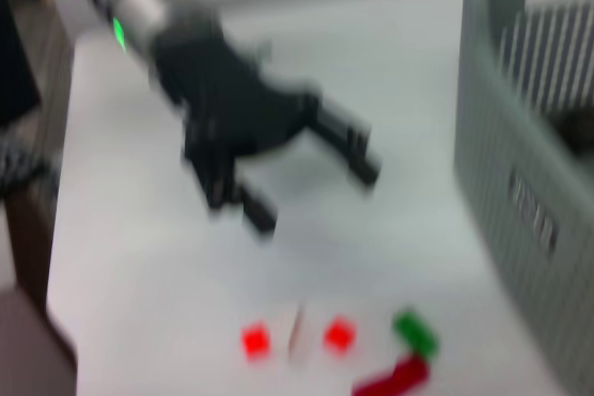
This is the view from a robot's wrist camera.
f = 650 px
Printing this photo line by line beginning at the top, would the green block at [410, 328] start printing earlier than the dark red block at [375, 393]?
Yes
Using screen coordinates where y increases downward, is the dy needed to move a cursor from the dark red block at [375, 393] to the green block at [410, 328] negative or positive?
Negative
Would the perforated grey bin at [589, 288] be left of centre in a horizontally flipped copy of this image?
Yes
If the robot was trying to centre the perforated grey bin at [589, 288], did its aim overshoot to the right?
No
